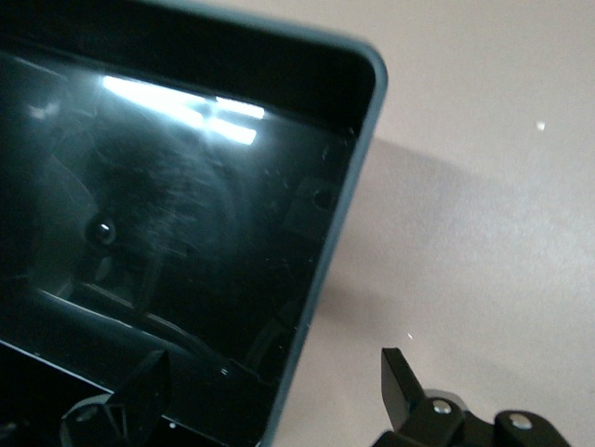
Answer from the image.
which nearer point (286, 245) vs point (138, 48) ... point (138, 48)
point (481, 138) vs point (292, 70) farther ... point (481, 138)
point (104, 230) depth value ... 249 mm
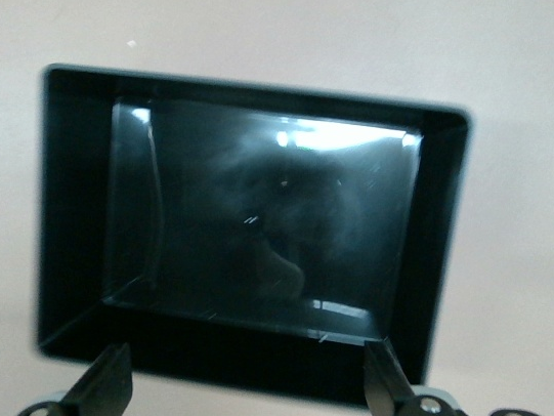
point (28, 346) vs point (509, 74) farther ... point (28, 346)
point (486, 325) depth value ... 403 mm
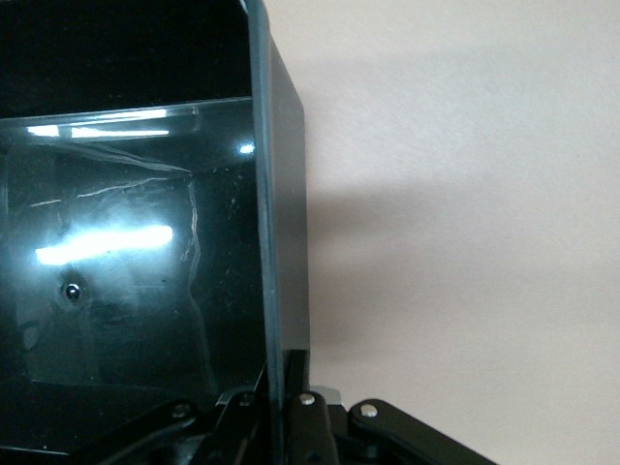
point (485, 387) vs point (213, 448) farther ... point (485, 387)
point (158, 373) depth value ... 266 mm
